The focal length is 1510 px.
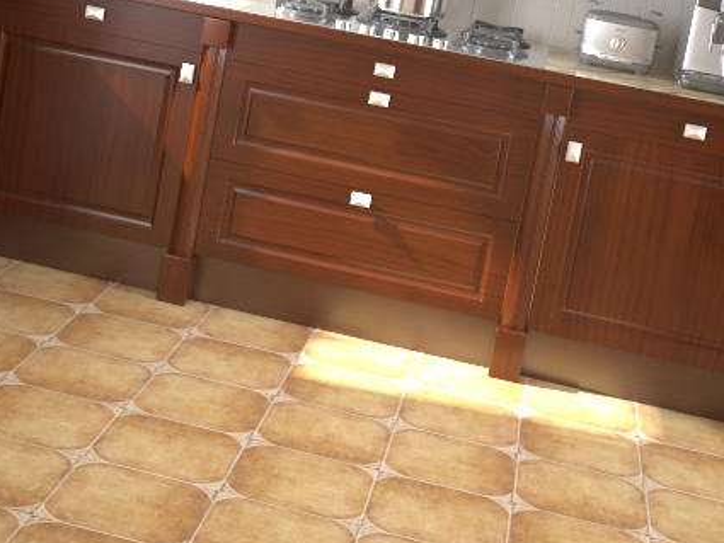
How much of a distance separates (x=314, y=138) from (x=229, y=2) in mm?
436

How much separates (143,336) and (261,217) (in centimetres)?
47

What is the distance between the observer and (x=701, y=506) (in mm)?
3453

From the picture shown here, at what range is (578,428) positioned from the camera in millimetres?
3773

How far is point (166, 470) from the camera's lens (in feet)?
10.1

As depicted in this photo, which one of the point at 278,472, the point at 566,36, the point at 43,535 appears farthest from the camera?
the point at 566,36

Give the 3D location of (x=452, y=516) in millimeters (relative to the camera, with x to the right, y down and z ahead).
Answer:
(178, 481, 3150)

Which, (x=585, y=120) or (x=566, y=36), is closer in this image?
(x=585, y=120)

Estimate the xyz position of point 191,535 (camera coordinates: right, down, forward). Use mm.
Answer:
(-312, 473, 2852)

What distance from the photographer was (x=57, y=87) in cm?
402

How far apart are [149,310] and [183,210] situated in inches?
10.9

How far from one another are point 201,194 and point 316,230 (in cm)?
32

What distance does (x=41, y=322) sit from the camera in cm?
376

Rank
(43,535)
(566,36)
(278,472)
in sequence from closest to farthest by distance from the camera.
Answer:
(43,535) < (278,472) < (566,36)

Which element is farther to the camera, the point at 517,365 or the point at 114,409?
the point at 517,365

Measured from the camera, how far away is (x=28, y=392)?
10.9 feet

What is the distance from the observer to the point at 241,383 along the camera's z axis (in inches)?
143

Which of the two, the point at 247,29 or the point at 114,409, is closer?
the point at 114,409

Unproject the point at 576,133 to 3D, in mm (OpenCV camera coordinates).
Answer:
(547, -351, 3860)

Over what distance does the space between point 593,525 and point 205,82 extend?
59.2 inches

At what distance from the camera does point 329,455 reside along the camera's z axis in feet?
10.9

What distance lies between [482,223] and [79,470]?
1373 mm

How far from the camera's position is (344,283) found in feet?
13.3
